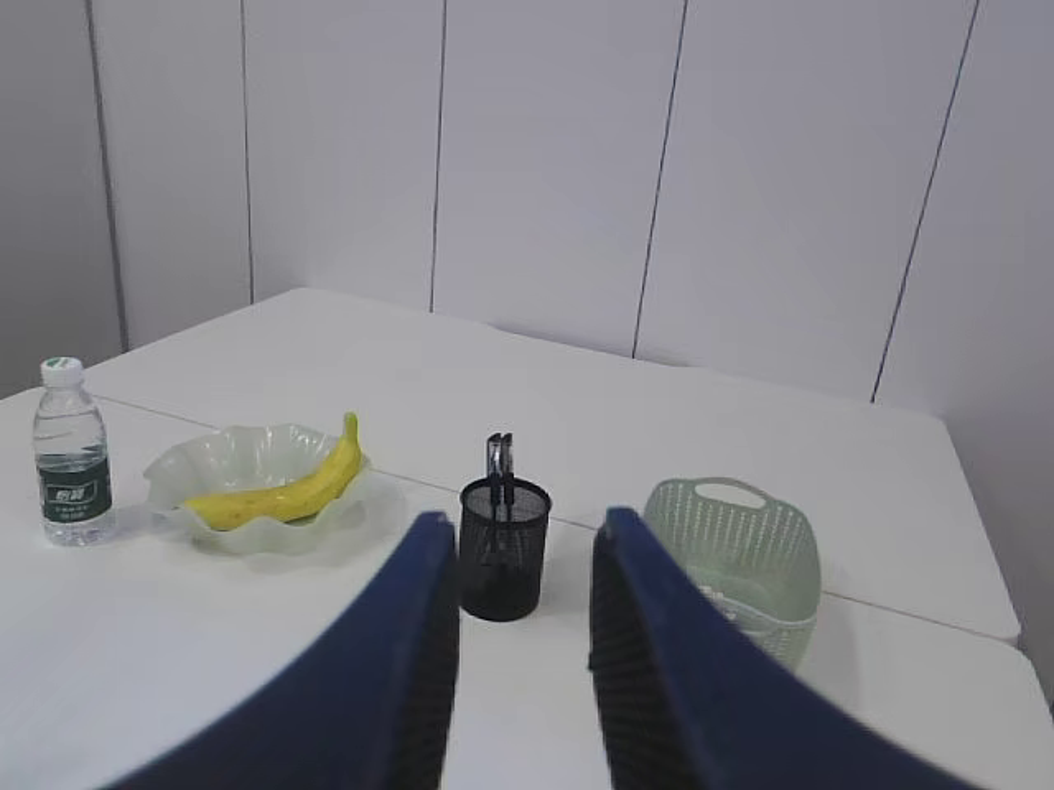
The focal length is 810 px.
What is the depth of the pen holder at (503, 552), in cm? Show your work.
Physical size: about 10.9 cm
Edges: (500, 621), (506, 498)
Apparent size = sqrt((506 - 500)^2 + (621 - 498)^2) = 123 px
Depth = focal length * physical size / apparent size = 810 * 10.9 / 123 = 71.8 cm
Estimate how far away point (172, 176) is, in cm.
171.6
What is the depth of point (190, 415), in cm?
106.3
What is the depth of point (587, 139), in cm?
133.3
